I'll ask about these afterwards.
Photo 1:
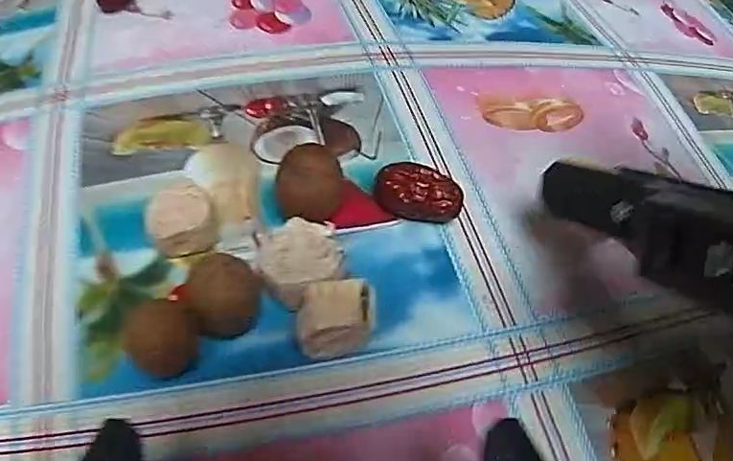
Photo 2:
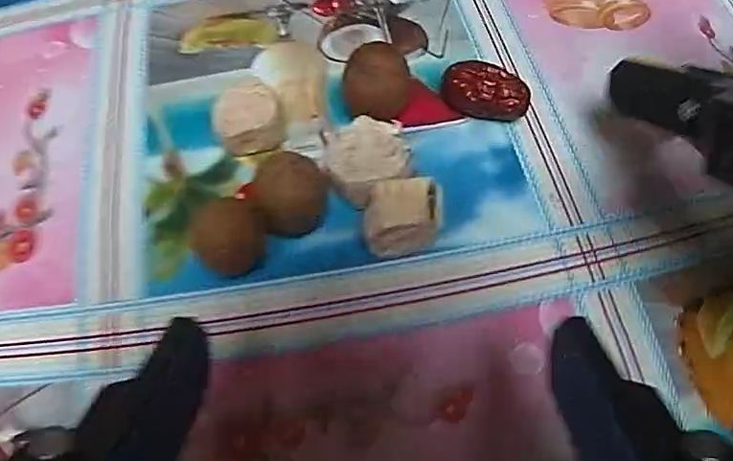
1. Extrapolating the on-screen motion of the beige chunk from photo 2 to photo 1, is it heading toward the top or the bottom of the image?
The bottom
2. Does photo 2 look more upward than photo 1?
No
